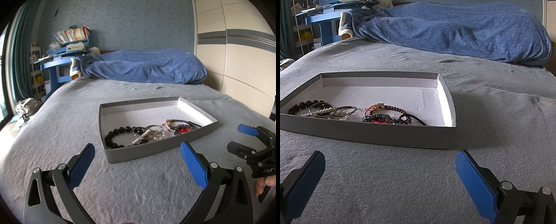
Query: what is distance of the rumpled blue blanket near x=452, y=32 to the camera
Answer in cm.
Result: 85 cm.
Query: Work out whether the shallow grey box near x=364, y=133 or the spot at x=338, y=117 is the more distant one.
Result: The spot at x=338, y=117.
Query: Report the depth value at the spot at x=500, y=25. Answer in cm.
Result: 78 cm.
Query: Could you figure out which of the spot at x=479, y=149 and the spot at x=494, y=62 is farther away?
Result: The spot at x=494, y=62.
